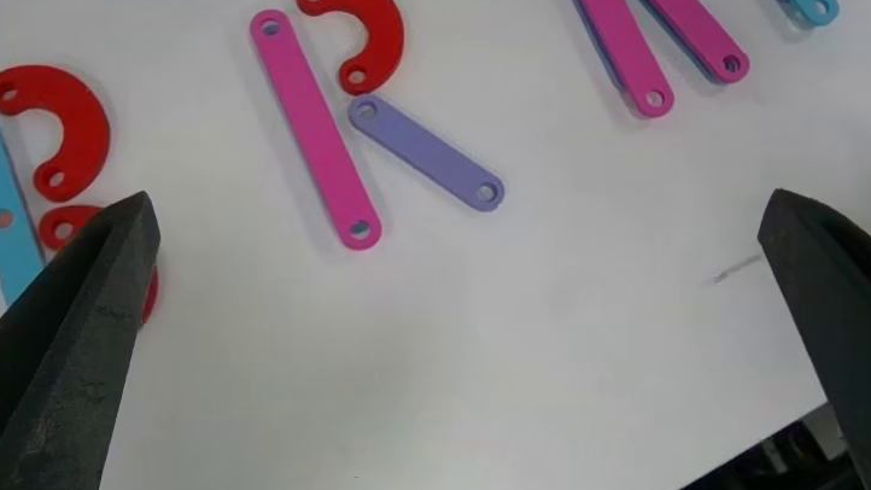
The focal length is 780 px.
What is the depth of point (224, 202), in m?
0.37
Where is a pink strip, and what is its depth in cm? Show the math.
Pixel: (350, 209)
Opposite edges: (263, 11), (367, 248)
Size in pixels = sqrt((367 - 263)^2 + (248 - 11)^2) = 259 px
True size ≈ 13.1 cm
Depth = focal length * true size / size in pixels = 780 * 13.1 / 259 = 39.5 cm
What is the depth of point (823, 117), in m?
0.40
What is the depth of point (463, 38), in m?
0.40
